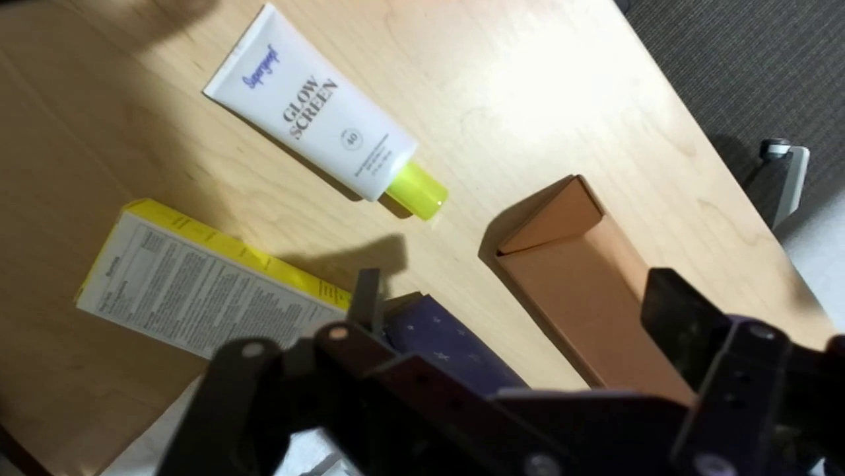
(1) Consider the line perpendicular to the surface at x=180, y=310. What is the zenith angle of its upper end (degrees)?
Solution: Around 1°.
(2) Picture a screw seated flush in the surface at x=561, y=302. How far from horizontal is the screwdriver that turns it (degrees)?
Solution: Around 37°.
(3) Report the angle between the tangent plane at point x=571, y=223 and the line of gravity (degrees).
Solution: Around 1°.
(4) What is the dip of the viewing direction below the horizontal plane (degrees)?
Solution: Around 73°.
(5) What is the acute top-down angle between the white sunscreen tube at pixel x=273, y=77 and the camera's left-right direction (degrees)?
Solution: Around 39°.
